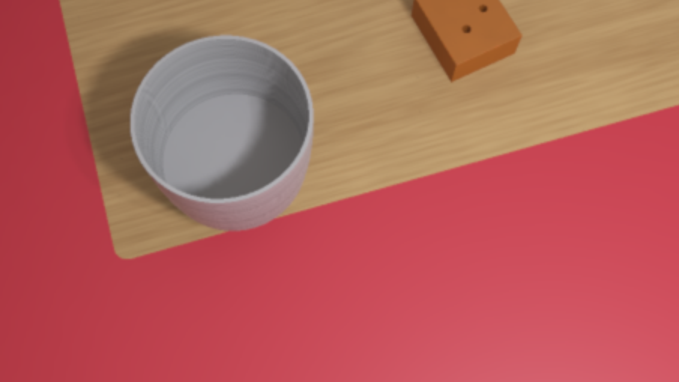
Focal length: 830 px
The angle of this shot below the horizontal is 70 deg.
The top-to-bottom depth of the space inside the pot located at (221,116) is 69 mm.
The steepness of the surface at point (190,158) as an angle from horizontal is 0 deg.
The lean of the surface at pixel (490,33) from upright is 90 deg.
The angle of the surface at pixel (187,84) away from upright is 5 deg.
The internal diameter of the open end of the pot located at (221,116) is 110 mm.
